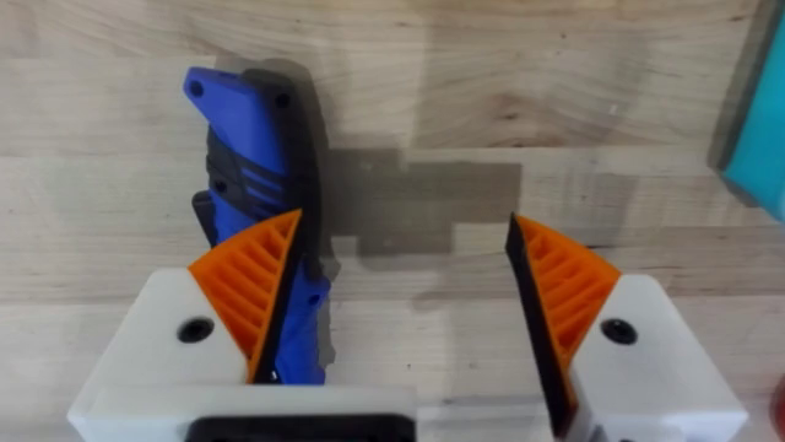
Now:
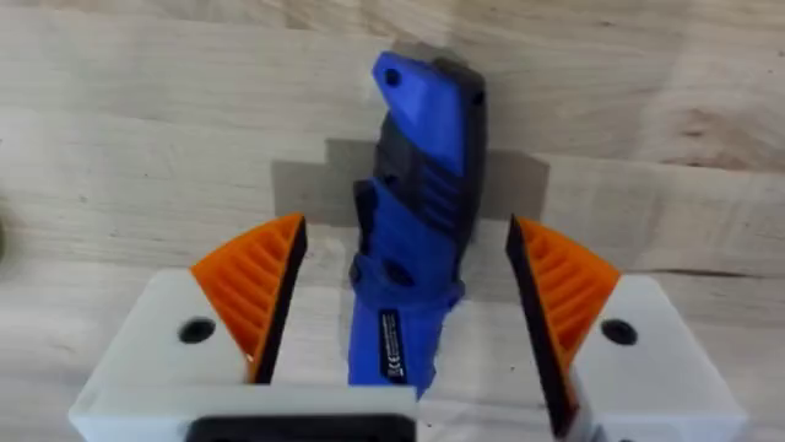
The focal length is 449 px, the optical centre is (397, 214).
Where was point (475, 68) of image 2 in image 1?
[292, 75]
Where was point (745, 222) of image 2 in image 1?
[580, 194]
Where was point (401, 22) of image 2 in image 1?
[219, 42]
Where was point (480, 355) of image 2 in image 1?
[373, 355]
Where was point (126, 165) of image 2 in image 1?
out of view
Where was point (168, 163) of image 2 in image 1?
[30, 197]
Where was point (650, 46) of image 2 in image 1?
[447, 40]
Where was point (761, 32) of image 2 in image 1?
[540, 19]
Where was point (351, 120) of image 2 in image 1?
[194, 137]
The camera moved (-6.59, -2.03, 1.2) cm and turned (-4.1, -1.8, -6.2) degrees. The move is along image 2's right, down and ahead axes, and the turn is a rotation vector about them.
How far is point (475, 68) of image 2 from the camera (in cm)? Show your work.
Match in image 1: (292, 75)
Lens distortion: small
Corrected for the turn = (292, 75) rotated by (4.1, 1.8, 6.2) degrees = (322, 30)
Shift in x = 322 - 475 = -153 px
Pixels from centre = 322 - 397 = -75 px
Depth = (focal length × move right - pixels from centre × move ahead) / shift = (449 × (-6.59) - (-75) × 1.2) / (-153) = (-2958.91 - (-90)) / (-153) = -2868.91 / (-153) = 18.8 cm
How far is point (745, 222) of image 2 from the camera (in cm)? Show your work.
Match in image 1: (580, 194)
Lens distortion: small
Corrected for the turn = (580, 194) rotated by (4.1, 1.8, 6.2) degrees = (600, 182)
Shift in x = 600 - 745 = -145 px
Pixels from centre = 600 - 397 = 203 px
Depth = (focal length × move right - pixels from centre × move ahead) / shift = (449 × (-6.59) - 203 × 1.2) / (-145) = (-2958.91 - 243.6) / (-145) = -3202.51 / (-145) = 22.1 cm
